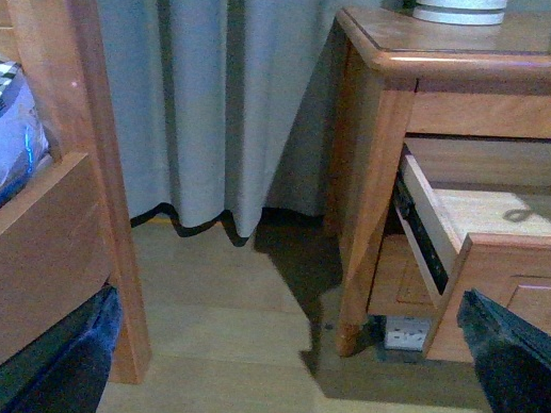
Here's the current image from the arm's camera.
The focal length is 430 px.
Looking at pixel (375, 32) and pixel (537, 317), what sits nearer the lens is pixel (537, 317).
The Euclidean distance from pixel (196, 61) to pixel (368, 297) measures 50.0cm.
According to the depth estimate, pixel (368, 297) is 64.2cm from the camera.
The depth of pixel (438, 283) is 39.0cm.
